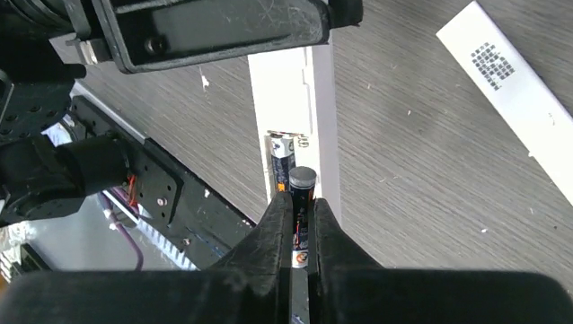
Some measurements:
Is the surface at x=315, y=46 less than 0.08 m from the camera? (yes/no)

no

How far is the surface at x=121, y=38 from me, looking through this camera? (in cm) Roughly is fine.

15 cm

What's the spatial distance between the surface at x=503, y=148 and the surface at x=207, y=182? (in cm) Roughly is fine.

28 cm

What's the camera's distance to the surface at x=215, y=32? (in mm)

147 mm

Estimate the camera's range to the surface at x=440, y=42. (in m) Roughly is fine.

0.24 m

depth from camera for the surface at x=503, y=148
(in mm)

234 mm

